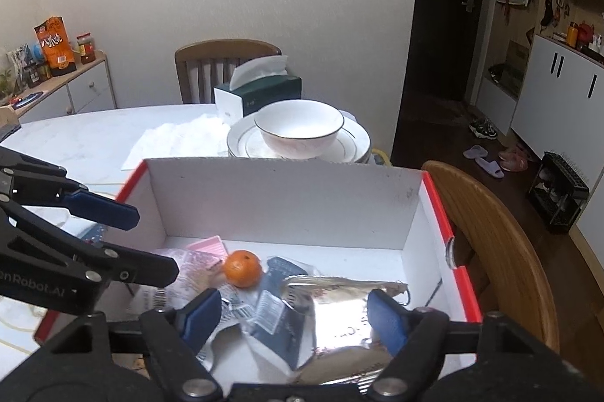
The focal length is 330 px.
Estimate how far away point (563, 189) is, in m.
1.41
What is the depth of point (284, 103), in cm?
44.6
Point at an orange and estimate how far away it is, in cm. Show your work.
Pixel: (241, 266)
Edges: (237, 251), (247, 287)
Apparent span = sqrt((247 - 237)^2 + (287 - 251)^2) = 37 px
Physical span: about 3.6 cm
Distance = focal length * physical span / apparent span = 330 * 3.6 / 37 = 32.1 cm
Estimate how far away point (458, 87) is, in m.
2.66
